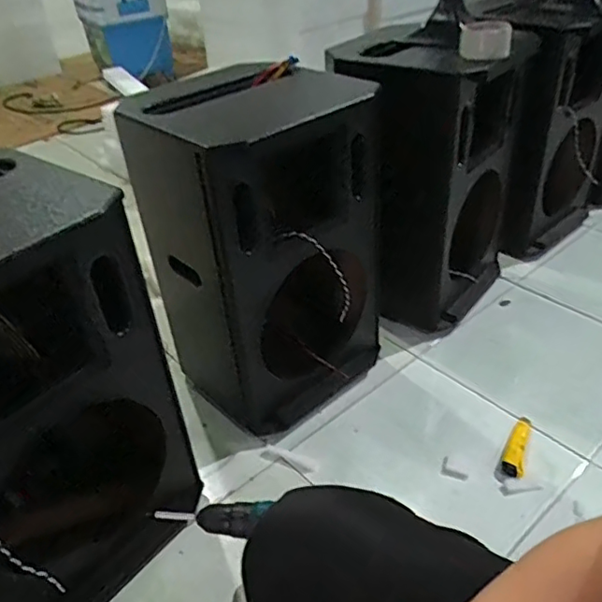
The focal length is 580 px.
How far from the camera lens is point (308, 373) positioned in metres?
1.105

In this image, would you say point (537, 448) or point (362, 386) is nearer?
point (537, 448)

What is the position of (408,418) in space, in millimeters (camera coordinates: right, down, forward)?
(218, 237, 1169)

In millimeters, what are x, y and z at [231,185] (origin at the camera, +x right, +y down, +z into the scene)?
(-106, -176, 880)

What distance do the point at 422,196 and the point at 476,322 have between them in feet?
1.261

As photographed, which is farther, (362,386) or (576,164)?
(576,164)

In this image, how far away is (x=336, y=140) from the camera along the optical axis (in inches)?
40.61

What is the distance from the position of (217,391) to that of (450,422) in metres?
0.474

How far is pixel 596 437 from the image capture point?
111.7cm

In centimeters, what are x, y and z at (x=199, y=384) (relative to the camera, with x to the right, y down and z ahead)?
(-21.4, 17.6, 121.9)

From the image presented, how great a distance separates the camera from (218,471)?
1044 mm

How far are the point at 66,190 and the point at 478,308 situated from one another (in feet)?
3.478

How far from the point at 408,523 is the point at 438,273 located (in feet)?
3.017

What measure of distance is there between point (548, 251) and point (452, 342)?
1.899 feet

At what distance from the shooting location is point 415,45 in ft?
3.603

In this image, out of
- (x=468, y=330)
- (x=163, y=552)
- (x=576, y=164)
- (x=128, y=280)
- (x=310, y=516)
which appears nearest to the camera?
(x=310, y=516)

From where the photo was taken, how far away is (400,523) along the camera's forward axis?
47.8 cm

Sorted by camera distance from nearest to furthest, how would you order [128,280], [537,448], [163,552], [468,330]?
[128,280], [163,552], [537,448], [468,330]

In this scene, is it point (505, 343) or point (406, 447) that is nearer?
point (406, 447)

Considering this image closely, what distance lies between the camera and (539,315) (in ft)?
4.660

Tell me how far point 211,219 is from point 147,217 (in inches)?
8.63

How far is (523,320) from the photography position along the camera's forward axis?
1.393 metres

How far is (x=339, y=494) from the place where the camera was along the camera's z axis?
0.509 m
